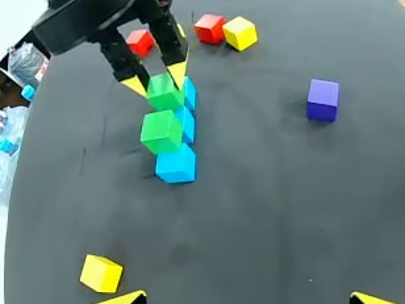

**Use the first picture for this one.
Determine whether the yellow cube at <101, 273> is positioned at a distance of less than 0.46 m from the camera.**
yes

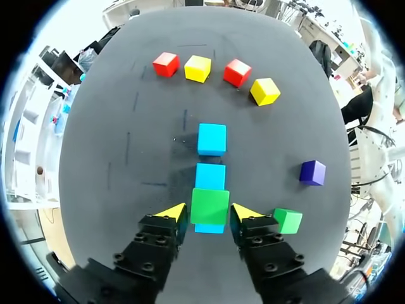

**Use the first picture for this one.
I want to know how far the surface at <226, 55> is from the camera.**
roughly 0.352 m

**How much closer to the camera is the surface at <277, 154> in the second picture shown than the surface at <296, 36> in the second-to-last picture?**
0.160 m

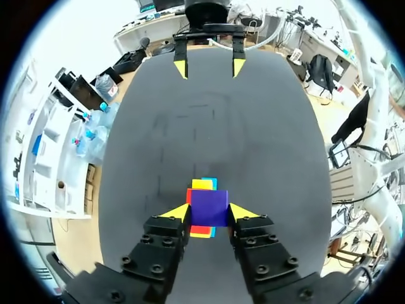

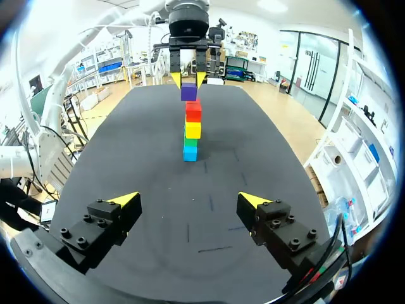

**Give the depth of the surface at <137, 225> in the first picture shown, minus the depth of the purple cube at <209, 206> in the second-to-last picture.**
0.188 m

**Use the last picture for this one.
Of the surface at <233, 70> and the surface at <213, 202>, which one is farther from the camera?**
the surface at <233, 70>

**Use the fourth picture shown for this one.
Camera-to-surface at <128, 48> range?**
roughly 3.003 m

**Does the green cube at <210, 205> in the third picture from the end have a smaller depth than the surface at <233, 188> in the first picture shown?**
yes

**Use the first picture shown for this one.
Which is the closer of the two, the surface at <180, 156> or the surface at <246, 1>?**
the surface at <180, 156>

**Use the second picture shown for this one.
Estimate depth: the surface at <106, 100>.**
roughly 0.178 m

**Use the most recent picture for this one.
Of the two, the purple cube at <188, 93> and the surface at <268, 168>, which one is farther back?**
the surface at <268, 168>

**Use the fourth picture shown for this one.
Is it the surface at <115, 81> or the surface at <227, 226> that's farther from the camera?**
the surface at <115, 81>

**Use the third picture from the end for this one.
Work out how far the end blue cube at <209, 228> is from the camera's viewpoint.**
roughly 0.125 m

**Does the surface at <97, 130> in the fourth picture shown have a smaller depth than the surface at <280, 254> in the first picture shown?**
no

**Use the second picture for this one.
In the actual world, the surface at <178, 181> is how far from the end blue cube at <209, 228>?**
roughly 0.070 m

